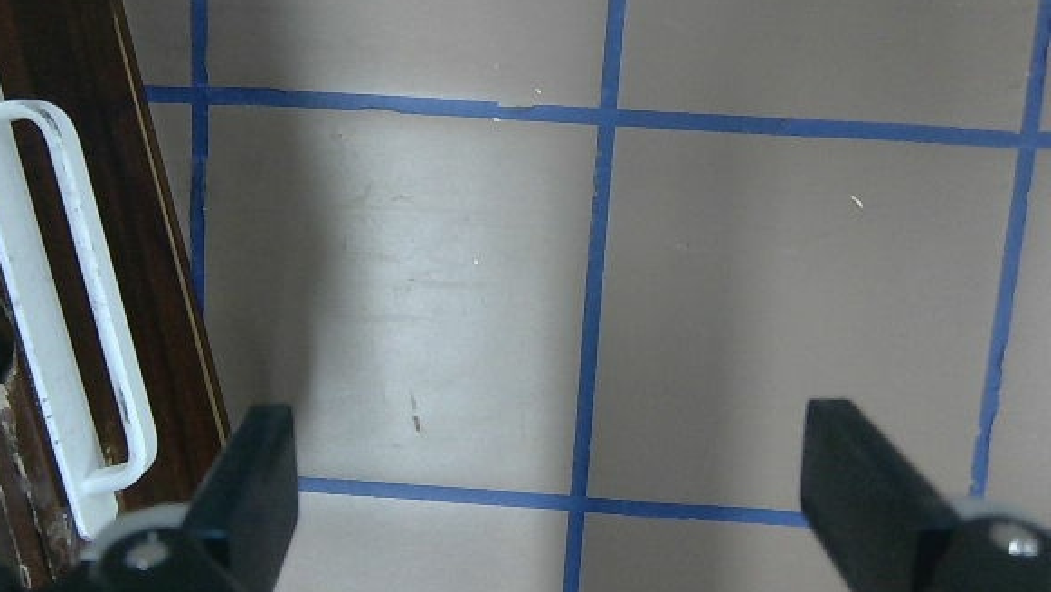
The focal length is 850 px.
i need the depth for the handle Answer: About 35 centimetres.
Quick question, how long is the handle? Answer: About 16 centimetres.
